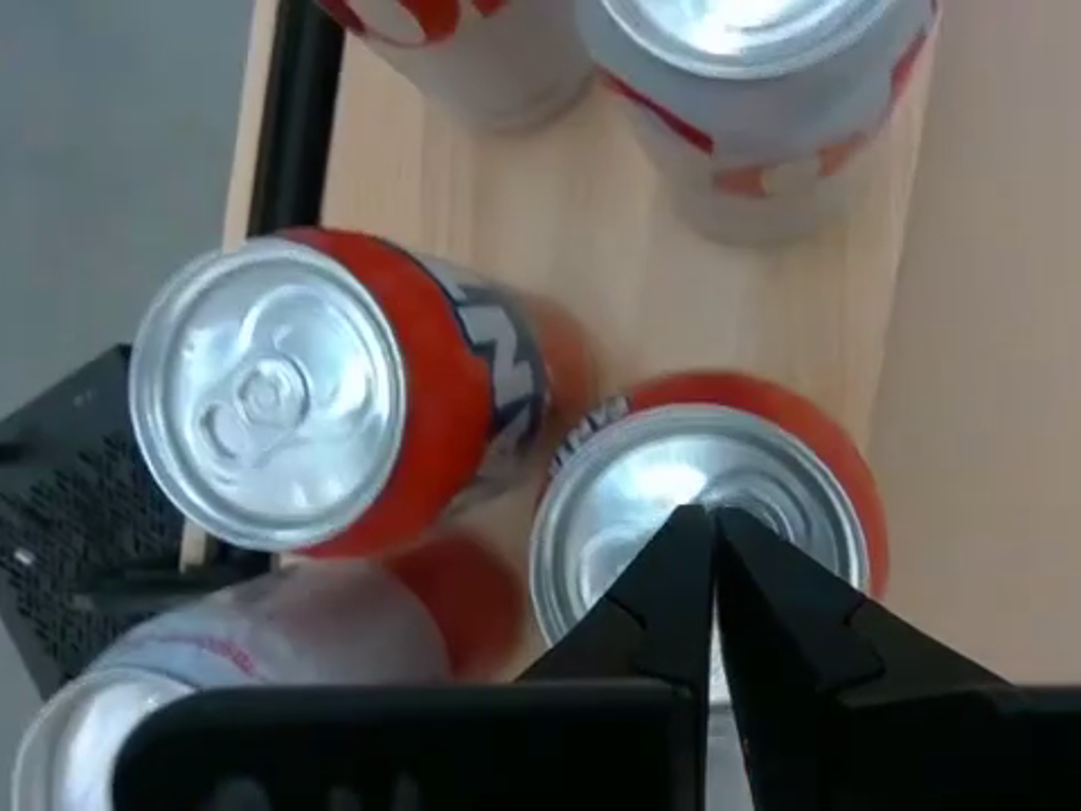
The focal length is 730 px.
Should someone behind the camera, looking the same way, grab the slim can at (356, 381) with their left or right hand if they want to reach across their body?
right

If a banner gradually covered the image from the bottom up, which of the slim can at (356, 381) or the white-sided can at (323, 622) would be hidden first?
the white-sided can

